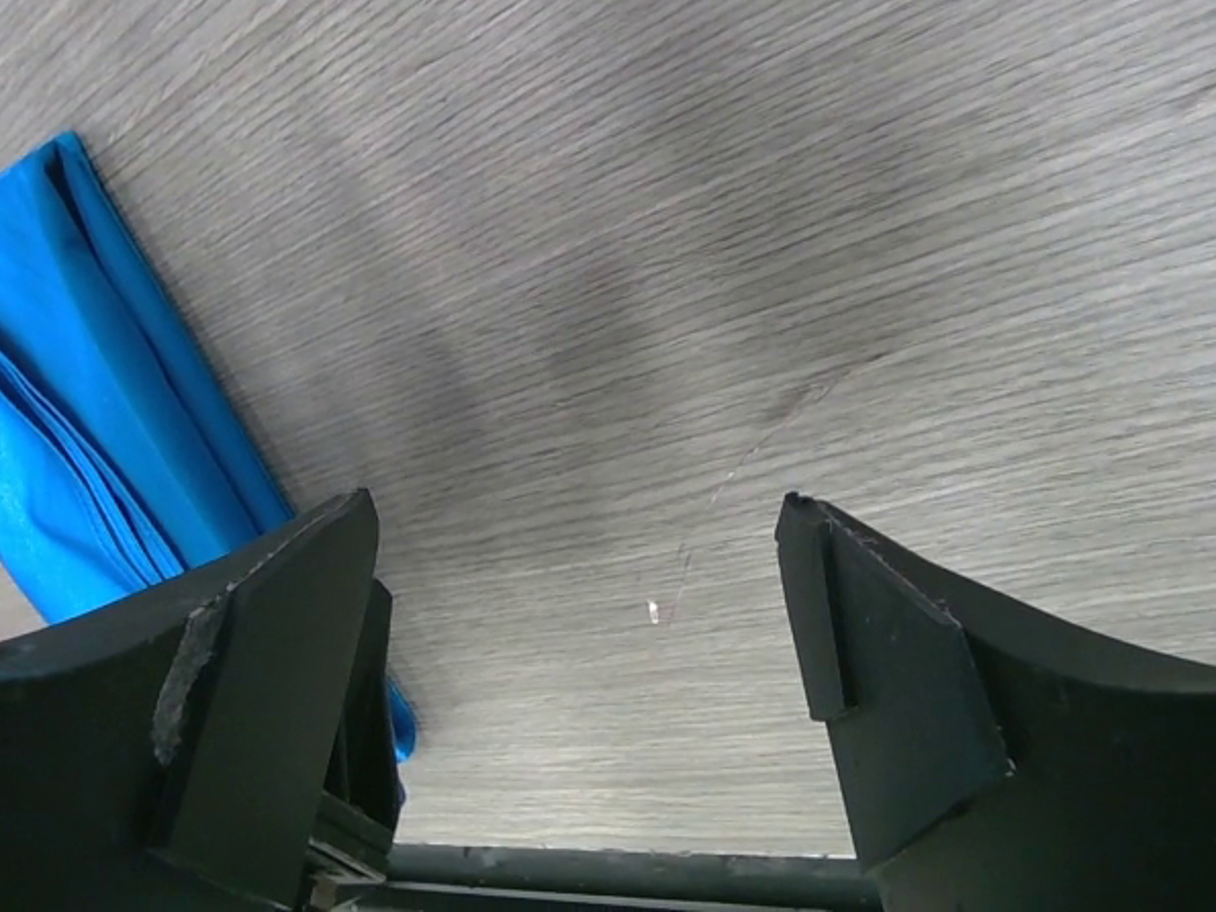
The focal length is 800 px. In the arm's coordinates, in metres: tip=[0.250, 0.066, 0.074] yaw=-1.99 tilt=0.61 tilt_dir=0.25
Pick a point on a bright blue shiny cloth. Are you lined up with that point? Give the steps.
Bright blue shiny cloth: pixel (95, 452)
Where the gripper would land if lowered straight down: (681, 402)
Gap right in the image ≈ -0.207 m
Gap up in the image ≈ -0.045 m
Image right, in the arm's axes = (cos(yaw), sin(yaw)) = (cos(-1.99), sin(-1.99)) = (-0.407, -0.913)
Image up, in the arm's axes = (-sin(yaw), cos(yaw)) = (0.913, -0.407)
Move = gap right × image right + gap up × image up = -0.207 × (-0.407, -0.913) + (-0.045) × (0.913, -0.407) = (0.043, 0.207) m
New position = tip + move = (0.250, 0.066) + (0.043, 0.207) = (0.293, 0.273) m
Distance to move = √(0.043² + 0.207²) = 0.211 m
Lined up (within 0.02 m)? 0.211 ≥ 0.02, so no
